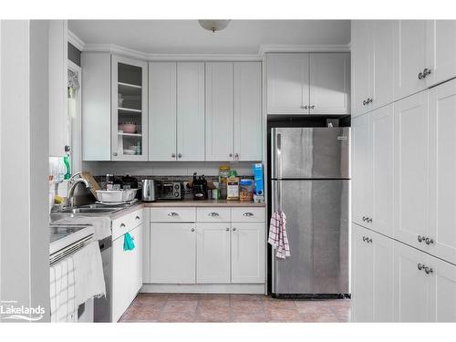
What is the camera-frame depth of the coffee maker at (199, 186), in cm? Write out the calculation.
Edge pixels: (196, 173), (196, 199)
Real size parallel to the image plane ≈ 28.7 cm
Apparent size = 199 - 173 = 26 px
Focal length ≈ 320 px
Distance from the camera = focal length * real size / apparent size = 320 * 28.7 / 26 = 353.2 cm
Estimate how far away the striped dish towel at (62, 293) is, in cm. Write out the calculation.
Edge pixels: (63, 259), (65, 322)
Real size parallel to the image plane ≈ 27.1 cm
Apparent size = sqrt((65 - 63)^2 + (322 - 259)^2) = 63 px
Distance from the camera = focal length * real size / apparent size = 320 * 27.1 / 63 = 137.7 cm
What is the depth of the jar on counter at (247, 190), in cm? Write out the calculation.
Edge pixels: (246, 178), (246, 202)
Real size parallel to the image plane ≈ 25.3 cm
Apparent size = 202 - 178 = 24 px
Distance from the camera = focal length * real size / apparent size = 320 * 25.3 / 24 = 337.3 cm
